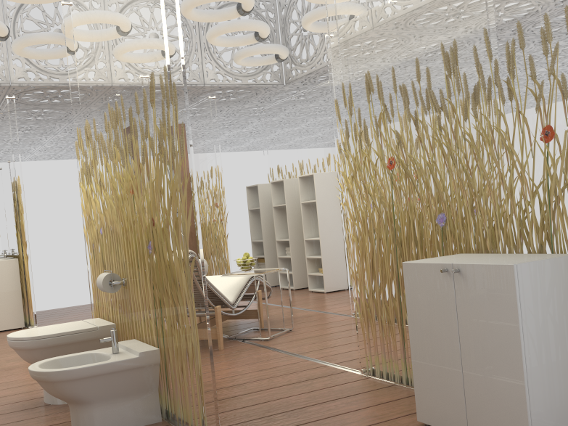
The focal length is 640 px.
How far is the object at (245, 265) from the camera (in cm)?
542.2
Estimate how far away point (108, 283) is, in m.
3.668
